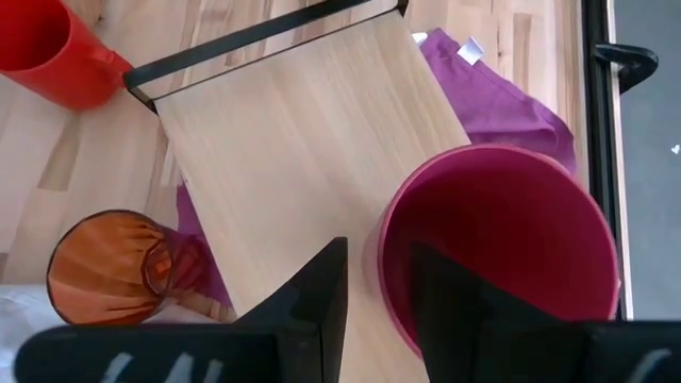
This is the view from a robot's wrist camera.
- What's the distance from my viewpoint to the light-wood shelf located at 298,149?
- ~24.3 centimetres
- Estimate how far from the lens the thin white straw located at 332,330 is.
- I can't answer that: there isn't a thin white straw in the photo.
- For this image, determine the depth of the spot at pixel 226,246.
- ~22.6 centimetres
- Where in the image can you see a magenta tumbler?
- 500,245
